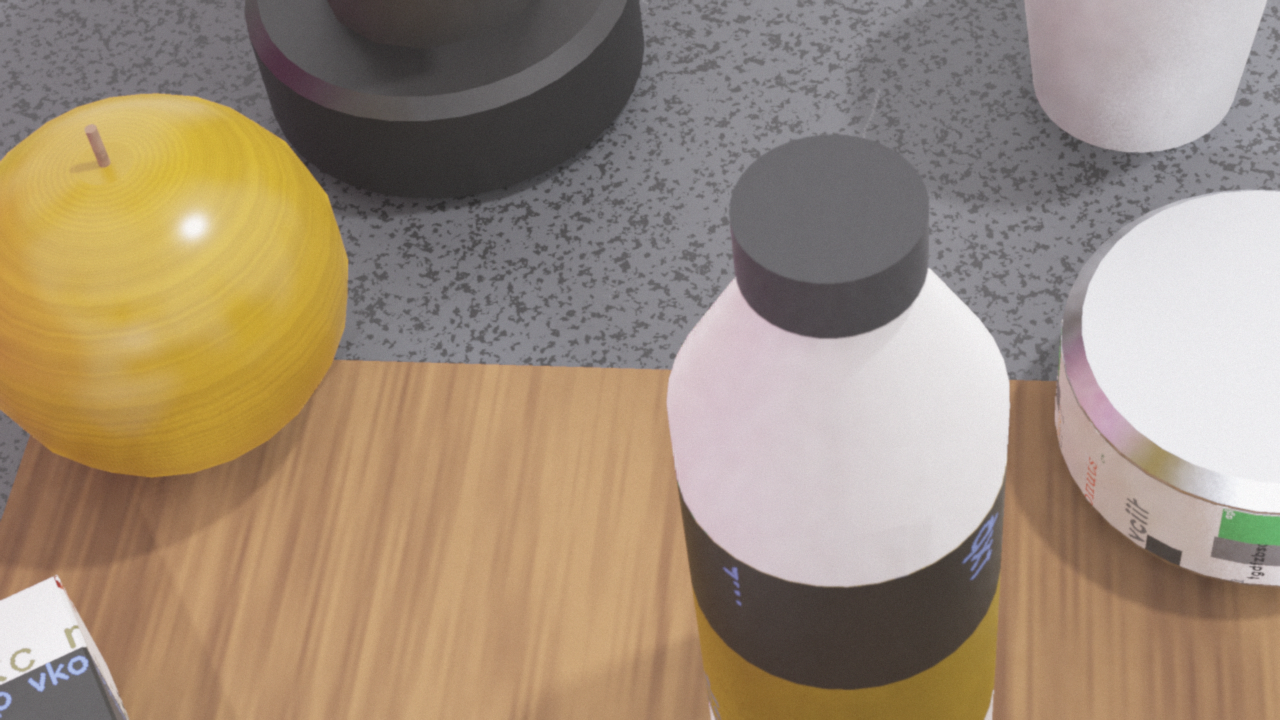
Camera distance of the spot at [837, 253]? A rough figure will do.
331 millimetres
How far into the scene is the bottle at [841, 454], counting from the camera? A rough figure will do.
349 millimetres
How far back is the spot at [605, 437] relative to the spot at [842, 500], as seen by the camera? A rough figure will do.
150 millimetres
How far from the camera would you say the spot at [883, 355] is? A rough figure will do.
344 millimetres
Order the spot at [865, 92] and the spot at [26, 322] by distance to the camera: which is closest?
The spot at [26, 322]
